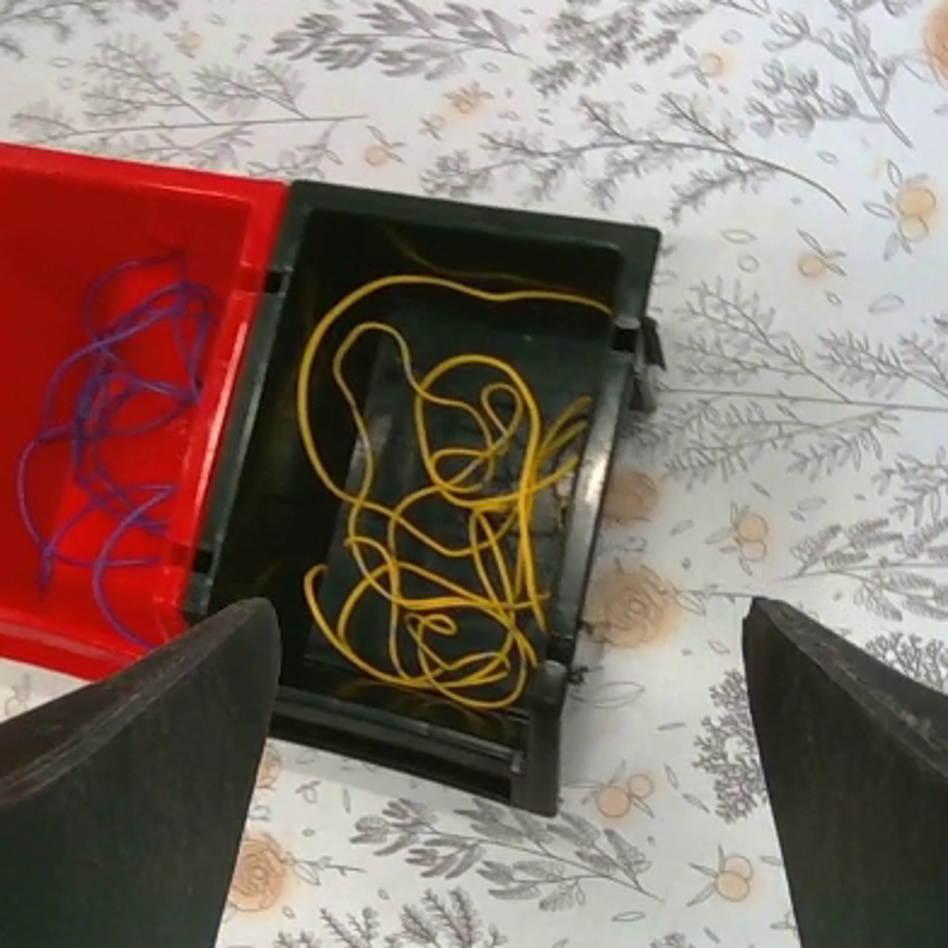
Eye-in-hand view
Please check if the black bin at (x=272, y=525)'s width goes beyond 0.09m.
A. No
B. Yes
B.

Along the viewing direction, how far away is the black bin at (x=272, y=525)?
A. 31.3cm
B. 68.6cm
A.

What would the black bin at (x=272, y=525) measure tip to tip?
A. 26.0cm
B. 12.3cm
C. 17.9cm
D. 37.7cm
C.

